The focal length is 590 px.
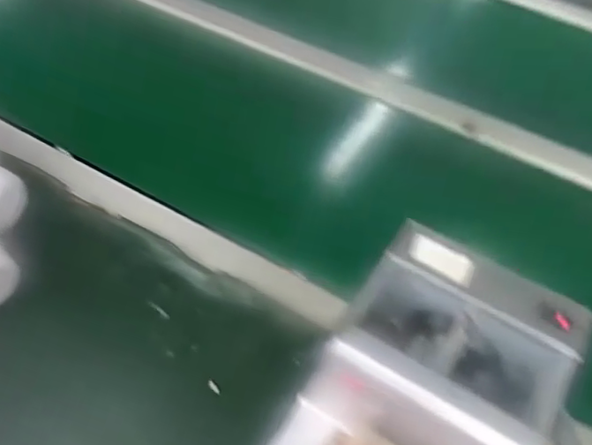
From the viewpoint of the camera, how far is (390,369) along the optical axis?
1.122 ft

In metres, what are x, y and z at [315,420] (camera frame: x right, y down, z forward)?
(0.011, 0.127, 0.371)

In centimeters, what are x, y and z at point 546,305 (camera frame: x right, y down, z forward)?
(14.7, 5.4, 39.0)

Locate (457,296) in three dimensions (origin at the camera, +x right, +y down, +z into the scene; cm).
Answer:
(9.8, 4.9, 39.5)

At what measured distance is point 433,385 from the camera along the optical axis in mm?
341

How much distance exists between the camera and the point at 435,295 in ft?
1.302

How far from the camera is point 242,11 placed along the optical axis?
1.443 m

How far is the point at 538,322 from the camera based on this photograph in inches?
15.18

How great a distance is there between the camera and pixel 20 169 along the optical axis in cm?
55.9

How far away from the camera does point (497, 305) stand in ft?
1.282

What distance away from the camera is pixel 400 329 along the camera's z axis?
437 millimetres

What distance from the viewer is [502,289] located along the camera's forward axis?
1.288 feet
